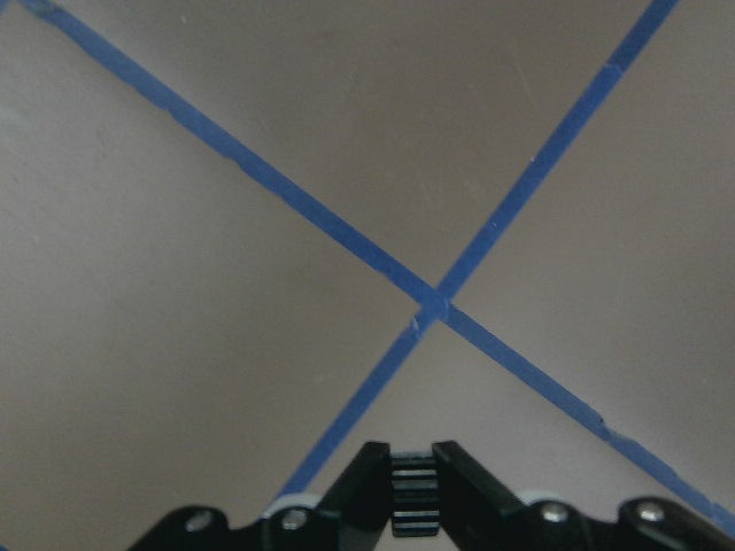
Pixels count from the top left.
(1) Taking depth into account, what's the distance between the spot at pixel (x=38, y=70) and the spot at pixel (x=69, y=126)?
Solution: 1.1 in
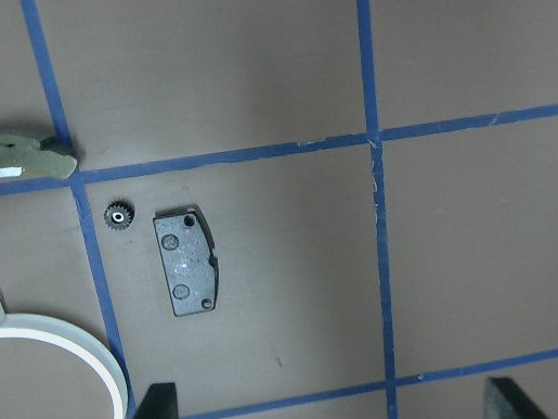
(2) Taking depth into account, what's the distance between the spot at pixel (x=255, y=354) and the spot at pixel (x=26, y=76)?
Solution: 11.6 in
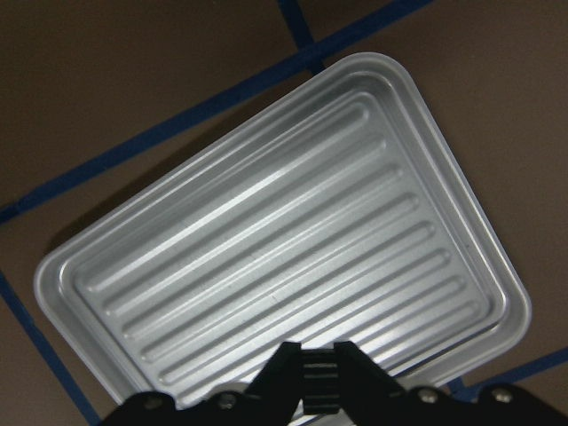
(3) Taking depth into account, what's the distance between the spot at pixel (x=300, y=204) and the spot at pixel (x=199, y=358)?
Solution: 5.0 in
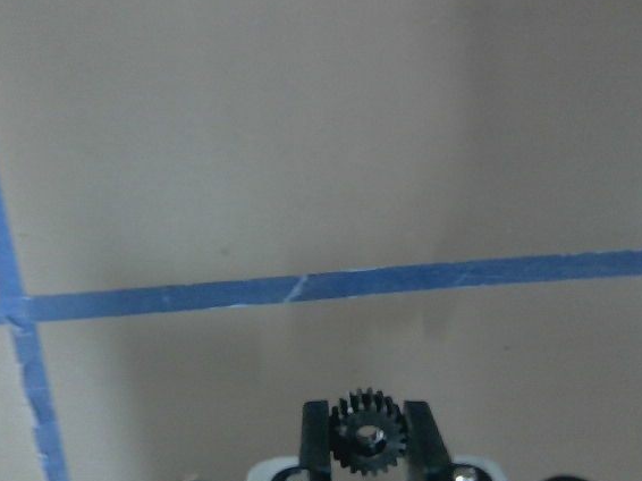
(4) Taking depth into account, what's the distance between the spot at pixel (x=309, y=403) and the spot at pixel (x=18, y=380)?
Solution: 4.7 in
